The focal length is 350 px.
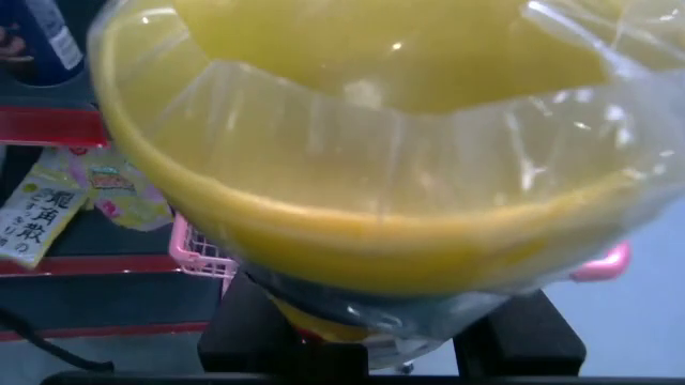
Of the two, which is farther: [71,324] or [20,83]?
[71,324]

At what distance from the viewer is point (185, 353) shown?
1037 mm

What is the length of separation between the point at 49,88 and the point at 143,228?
42.7cm

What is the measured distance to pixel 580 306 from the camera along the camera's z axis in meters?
1.371

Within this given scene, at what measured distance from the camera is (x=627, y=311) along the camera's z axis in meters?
1.373

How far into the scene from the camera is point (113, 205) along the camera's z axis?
2.186 ft

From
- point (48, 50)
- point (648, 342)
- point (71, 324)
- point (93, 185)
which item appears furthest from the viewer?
point (648, 342)

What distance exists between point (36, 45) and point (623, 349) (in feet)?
5.841

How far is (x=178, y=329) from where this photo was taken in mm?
1018

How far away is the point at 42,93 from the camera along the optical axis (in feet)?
1.145

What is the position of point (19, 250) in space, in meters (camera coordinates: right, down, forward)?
(-0.583, 0.101, 0.644)

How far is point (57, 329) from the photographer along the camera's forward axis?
0.952 m

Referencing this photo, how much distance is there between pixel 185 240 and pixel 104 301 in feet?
2.288

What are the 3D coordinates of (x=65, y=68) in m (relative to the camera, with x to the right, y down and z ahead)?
(-0.269, -0.123, 0.345)

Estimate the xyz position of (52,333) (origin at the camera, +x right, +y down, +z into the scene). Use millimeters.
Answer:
(-771, 370, 950)

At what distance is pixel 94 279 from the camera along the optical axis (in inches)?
40.05

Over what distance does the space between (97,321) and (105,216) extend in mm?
431

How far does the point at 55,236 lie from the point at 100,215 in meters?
0.083

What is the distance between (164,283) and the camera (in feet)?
3.440

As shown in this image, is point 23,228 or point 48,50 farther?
point 23,228

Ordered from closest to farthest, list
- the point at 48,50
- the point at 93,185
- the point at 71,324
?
the point at 48,50 → the point at 93,185 → the point at 71,324

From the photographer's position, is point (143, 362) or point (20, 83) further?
point (143, 362)

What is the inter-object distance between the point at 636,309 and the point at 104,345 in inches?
73.00
